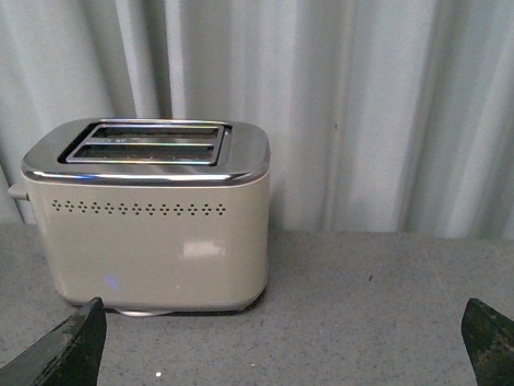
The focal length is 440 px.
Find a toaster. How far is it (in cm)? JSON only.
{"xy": [150, 207], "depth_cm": 41.6}
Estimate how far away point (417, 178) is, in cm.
65.3
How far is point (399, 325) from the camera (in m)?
0.485
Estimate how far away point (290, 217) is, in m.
0.668
